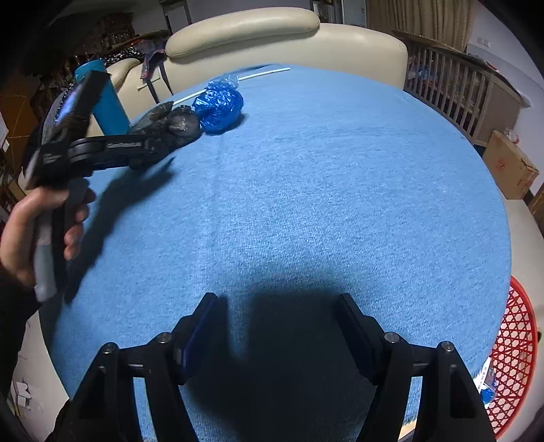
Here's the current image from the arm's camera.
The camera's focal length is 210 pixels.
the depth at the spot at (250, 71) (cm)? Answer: 49.9 centimetres
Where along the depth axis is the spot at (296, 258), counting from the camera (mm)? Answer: 144 millimetres
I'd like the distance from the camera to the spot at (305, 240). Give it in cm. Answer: 15.1 centimetres
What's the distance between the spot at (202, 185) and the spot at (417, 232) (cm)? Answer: 20.6 centimetres
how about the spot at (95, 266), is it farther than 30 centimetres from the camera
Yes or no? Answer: No
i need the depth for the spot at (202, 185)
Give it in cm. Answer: 20.1 centimetres
